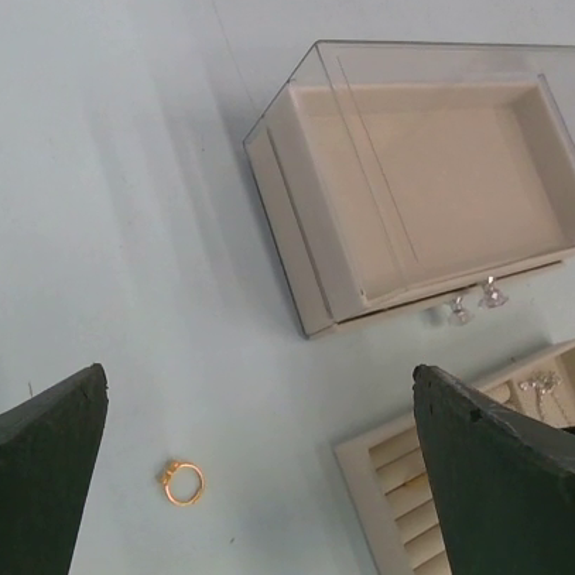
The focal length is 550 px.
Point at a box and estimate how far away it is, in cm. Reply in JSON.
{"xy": [423, 171], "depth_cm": 37.0}
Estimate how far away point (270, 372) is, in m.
0.331
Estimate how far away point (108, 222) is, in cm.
31.3
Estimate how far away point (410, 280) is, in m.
0.316
